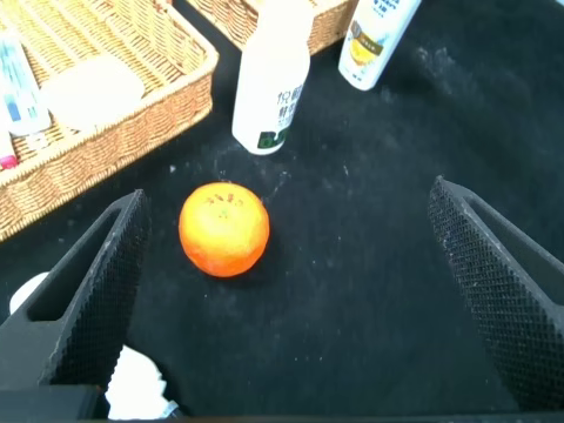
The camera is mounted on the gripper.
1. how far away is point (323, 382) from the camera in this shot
30.3 centimeters.
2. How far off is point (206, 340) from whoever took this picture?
29.9 centimeters.
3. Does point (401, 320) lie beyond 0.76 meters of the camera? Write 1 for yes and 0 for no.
0
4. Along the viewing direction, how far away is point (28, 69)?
35.4 centimeters.
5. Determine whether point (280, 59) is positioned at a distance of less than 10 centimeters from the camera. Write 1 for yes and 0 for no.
0
